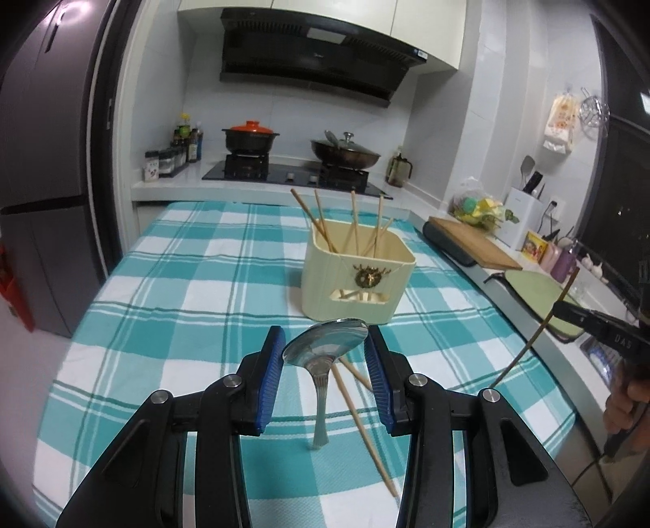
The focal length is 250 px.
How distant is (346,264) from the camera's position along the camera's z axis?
34.0 centimetres

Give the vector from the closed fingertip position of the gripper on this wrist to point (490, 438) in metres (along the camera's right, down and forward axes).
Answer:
(0.043, 0.009, -0.088)

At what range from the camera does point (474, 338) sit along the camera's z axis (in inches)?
16.28

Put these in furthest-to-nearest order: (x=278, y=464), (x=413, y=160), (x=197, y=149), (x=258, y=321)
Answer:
1. (x=413, y=160)
2. (x=197, y=149)
3. (x=258, y=321)
4. (x=278, y=464)

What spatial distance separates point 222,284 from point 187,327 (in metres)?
0.115

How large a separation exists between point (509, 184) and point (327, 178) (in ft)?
2.715

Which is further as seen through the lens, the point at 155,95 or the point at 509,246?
the point at 509,246

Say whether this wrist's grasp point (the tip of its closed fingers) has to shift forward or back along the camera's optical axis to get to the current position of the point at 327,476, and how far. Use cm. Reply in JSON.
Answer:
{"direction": "forward", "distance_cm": 5.9}

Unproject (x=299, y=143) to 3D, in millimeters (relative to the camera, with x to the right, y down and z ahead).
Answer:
(-127, -670, 1220)

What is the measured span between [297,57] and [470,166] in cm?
93.6

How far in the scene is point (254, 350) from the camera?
1.042ft

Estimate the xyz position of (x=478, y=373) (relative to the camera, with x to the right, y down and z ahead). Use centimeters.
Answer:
(26.3, 17.6, 33.8)

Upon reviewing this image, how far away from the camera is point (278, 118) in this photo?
1.116 meters

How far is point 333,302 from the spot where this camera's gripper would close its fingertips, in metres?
0.245

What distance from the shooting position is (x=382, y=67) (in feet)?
2.917

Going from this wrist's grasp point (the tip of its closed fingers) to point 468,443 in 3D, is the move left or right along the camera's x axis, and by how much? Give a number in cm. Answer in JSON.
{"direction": "right", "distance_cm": 4.3}

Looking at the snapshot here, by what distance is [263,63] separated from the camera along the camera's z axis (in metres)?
0.831

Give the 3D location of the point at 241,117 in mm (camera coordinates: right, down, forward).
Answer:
(-418, -776, 1065)

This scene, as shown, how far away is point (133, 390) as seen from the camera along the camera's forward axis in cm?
21.1

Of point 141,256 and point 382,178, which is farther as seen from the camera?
point 382,178

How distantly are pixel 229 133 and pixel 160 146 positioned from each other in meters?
0.309

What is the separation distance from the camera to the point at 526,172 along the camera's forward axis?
80.2 cm

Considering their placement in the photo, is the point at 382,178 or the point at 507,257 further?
the point at 382,178

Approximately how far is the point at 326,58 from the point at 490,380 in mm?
1293

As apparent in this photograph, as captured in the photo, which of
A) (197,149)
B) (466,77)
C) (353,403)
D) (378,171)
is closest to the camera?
(353,403)

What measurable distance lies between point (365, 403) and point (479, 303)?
42.3 centimetres

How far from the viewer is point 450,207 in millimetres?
1031
